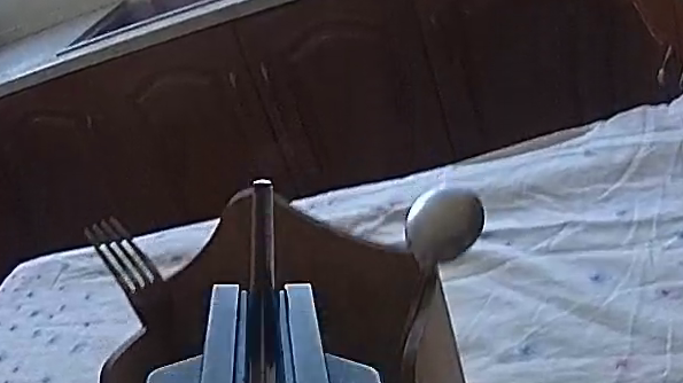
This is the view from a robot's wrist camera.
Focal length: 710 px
The spoon located at x=445, y=224 lies at a distance from the wooden holder located at x=352, y=265 of about 4 centimeters.
The spoon located at x=445, y=224 has a width of 4 centimeters.
The z-distance from the camera to the wooden holder located at x=352, y=265 is 30 centimeters.
